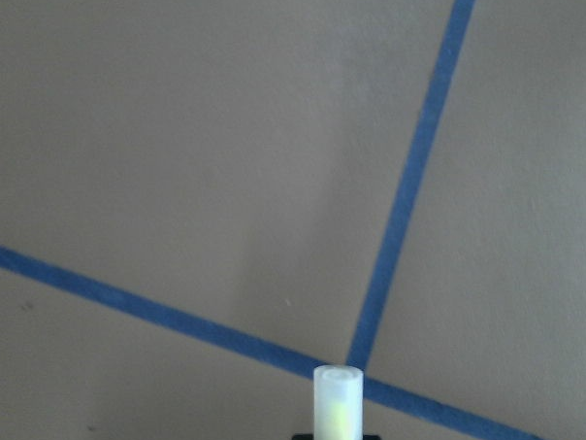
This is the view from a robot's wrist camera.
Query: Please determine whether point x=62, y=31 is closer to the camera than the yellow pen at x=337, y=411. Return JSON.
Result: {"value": false}
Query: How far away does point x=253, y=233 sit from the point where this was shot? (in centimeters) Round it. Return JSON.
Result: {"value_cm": 22}
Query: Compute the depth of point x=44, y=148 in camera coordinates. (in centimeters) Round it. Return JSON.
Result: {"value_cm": 23}
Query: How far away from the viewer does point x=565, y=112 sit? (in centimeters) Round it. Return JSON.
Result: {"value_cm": 22}
